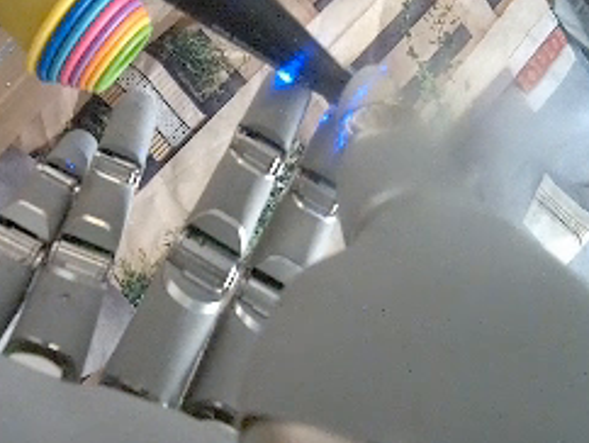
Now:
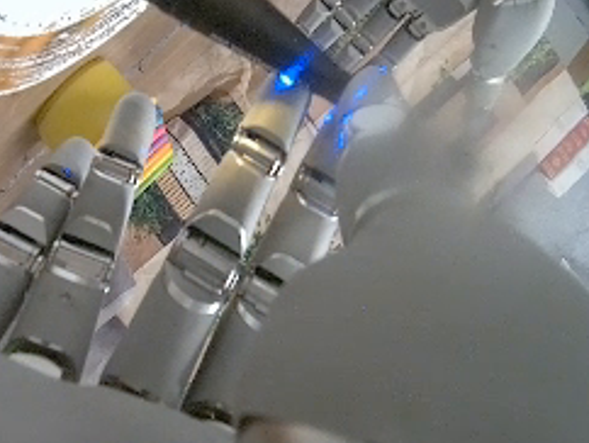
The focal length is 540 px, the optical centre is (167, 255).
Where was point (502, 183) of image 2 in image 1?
[480, 99]
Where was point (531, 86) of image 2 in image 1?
[500, 0]
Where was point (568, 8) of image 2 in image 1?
out of view
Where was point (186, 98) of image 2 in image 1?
[149, 29]
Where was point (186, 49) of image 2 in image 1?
out of view
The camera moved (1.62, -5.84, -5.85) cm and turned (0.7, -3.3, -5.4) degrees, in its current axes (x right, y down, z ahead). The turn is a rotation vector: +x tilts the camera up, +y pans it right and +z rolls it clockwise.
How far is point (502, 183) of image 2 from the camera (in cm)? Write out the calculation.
In image 1: (480, 99)
Lens distortion: small, but non-square pixels can throw off triangulation
Depth by eye: about 89.6 cm
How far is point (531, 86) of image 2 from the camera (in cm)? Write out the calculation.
In image 1: (500, 0)
Lens distortion: small, but non-square pixels can throw off triangulation
Depth by eye: about 92.8 cm
